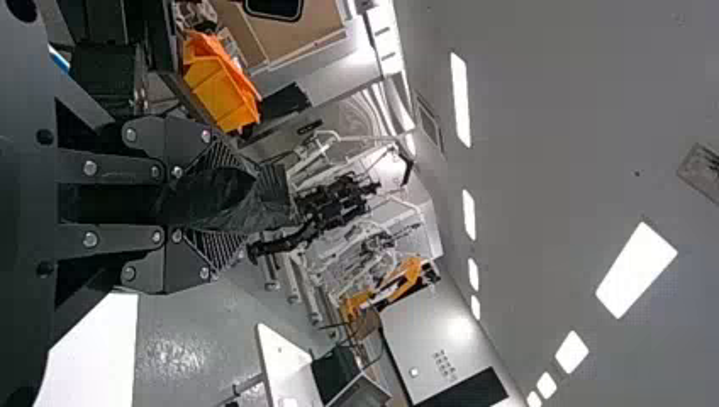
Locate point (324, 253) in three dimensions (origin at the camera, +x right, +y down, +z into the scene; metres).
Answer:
(-0.591, 0.756, 5.378)

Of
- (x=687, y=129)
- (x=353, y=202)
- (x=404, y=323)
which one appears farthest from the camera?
(x=404, y=323)

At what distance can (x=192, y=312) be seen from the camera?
2.16 m

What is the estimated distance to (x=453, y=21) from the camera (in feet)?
11.75

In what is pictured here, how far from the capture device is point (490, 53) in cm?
320.1

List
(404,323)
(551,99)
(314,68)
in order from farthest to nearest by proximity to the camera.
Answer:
(404,323) → (314,68) → (551,99)

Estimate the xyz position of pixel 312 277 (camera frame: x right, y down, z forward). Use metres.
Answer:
(-0.722, 1.042, 5.079)

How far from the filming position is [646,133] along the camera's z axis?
204.3 cm

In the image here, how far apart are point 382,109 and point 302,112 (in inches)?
46.02

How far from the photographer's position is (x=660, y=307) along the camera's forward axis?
103.25 inches

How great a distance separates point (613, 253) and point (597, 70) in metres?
1.47

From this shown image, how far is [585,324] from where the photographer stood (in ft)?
12.56

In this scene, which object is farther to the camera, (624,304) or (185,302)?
(624,304)

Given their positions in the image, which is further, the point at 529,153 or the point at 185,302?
the point at 529,153

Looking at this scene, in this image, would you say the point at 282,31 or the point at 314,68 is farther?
the point at 314,68

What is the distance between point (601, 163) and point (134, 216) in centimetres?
293.7

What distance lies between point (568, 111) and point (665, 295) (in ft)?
4.72

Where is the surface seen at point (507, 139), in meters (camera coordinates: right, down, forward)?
(1.399, -0.608, 3.608)

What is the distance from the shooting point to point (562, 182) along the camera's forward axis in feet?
10.05

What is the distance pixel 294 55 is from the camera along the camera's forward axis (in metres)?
3.77

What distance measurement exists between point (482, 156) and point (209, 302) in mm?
3335

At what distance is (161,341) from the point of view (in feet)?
5.92

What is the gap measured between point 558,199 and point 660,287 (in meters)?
1.00
